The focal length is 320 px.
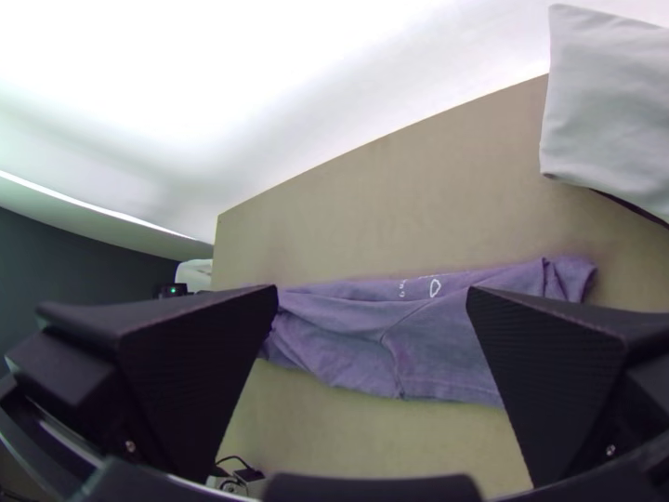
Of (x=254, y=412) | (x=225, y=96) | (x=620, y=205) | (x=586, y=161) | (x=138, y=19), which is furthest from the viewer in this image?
(x=254, y=412)

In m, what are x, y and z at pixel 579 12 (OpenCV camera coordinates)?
(0.220, -0.215, 0.163)

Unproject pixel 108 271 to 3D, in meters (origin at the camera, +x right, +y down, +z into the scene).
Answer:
(-1.220, 0.151, 1.397)

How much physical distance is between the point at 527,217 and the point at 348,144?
15.34 inches

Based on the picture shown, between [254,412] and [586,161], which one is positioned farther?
[254,412]

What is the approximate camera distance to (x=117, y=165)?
0.685 m

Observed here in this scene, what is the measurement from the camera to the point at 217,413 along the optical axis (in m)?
0.074

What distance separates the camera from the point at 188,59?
0.381 meters

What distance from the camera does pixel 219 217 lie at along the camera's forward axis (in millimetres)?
898

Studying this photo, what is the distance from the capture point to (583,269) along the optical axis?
0.229m

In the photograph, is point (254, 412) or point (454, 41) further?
point (254, 412)

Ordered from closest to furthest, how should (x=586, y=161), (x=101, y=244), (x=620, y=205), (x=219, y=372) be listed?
1. (x=219, y=372)
2. (x=586, y=161)
3. (x=620, y=205)
4. (x=101, y=244)

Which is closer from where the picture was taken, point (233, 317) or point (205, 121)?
point (233, 317)

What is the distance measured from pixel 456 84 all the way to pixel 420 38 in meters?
0.107

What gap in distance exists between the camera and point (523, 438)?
6.6cm

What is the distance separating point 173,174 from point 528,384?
0.847 meters

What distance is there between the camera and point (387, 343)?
41.2 centimetres

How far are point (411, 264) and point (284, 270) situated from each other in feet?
0.920

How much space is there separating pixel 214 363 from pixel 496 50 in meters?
0.476

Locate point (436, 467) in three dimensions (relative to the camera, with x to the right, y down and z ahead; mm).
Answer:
(118, 284, 327)

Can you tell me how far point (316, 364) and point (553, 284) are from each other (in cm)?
36.3

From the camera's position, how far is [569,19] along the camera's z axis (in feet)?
0.561

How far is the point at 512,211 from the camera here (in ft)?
1.055
